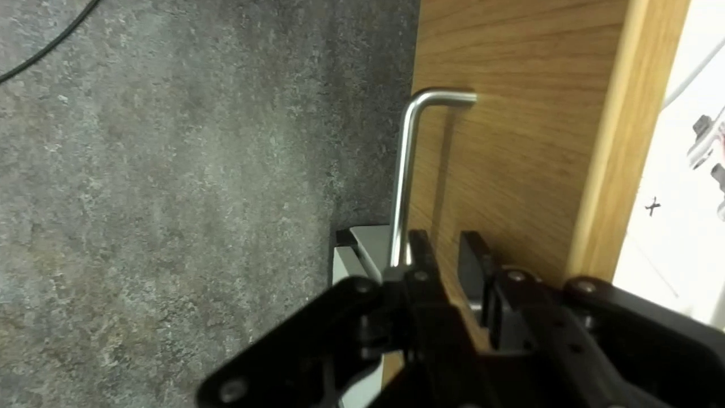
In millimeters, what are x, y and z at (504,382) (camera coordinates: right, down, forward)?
(29, 37, 87)

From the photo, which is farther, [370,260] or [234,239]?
[234,239]

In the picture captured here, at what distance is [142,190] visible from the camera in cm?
93.9

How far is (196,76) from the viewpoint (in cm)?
88.2

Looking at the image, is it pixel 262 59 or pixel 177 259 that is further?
pixel 177 259

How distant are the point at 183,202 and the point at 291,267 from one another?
0.307 meters

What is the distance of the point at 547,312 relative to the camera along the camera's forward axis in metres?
0.101

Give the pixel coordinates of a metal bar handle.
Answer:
[402,164]

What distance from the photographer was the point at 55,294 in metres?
0.969

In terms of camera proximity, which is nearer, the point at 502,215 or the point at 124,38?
the point at 502,215

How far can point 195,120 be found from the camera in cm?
91.2

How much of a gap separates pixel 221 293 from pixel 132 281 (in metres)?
0.206

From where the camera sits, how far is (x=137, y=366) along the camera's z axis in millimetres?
1075

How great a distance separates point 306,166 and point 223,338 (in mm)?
518

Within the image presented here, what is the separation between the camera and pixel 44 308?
0.973 meters

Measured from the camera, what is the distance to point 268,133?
3.127 ft

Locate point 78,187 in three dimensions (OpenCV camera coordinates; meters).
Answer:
(-0.623, -0.037, 0.907)

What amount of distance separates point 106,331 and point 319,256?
553 millimetres
